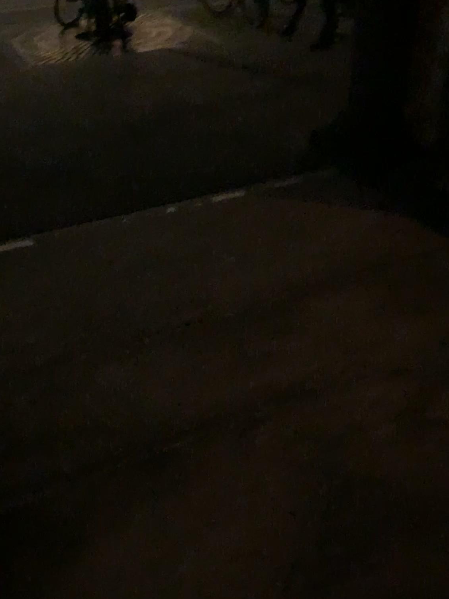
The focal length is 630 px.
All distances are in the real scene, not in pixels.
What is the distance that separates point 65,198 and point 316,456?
2364 mm

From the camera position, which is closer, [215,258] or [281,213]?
[215,258]

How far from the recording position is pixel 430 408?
1.93m

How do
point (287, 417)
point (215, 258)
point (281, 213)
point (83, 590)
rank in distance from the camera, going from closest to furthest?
point (83, 590), point (287, 417), point (215, 258), point (281, 213)

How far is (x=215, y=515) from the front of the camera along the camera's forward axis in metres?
1.63

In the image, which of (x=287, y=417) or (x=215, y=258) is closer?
(x=287, y=417)

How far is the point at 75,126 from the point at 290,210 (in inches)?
92.7

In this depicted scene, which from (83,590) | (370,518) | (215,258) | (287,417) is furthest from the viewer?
(215,258)

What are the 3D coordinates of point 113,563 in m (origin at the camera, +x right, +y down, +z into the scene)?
(-0.27, 0.63, 1.52)

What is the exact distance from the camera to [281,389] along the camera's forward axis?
78.9 inches

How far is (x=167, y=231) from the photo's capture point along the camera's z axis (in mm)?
2881

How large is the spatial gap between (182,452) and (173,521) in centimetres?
23

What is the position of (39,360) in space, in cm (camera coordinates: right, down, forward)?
(-63, 21, 214)

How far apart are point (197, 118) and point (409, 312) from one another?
9.88ft

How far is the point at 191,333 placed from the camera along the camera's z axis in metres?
2.24

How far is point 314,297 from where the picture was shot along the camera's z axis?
2407mm

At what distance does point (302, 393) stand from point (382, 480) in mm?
382

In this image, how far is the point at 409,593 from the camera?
146cm

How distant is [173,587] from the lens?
1.47m

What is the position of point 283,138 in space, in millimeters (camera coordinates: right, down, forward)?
(413, -1112, 4379)

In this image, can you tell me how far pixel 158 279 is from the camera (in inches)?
99.9

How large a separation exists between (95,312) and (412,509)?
4.26ft
